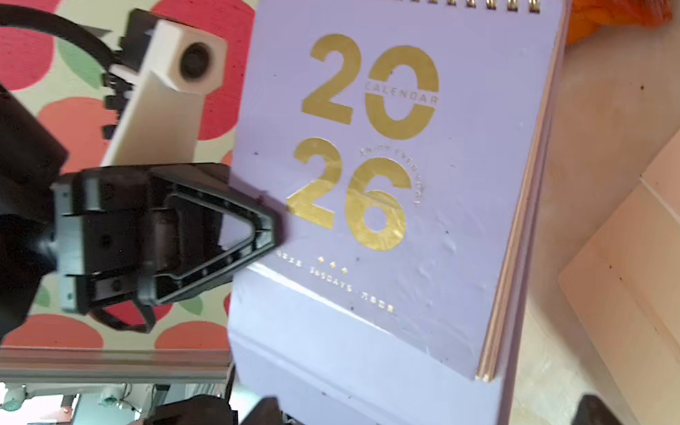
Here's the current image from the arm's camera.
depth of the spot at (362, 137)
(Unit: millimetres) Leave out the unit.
176
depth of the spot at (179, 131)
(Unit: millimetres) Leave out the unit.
248
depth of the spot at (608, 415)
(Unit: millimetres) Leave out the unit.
81
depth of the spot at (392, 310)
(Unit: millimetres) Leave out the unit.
174
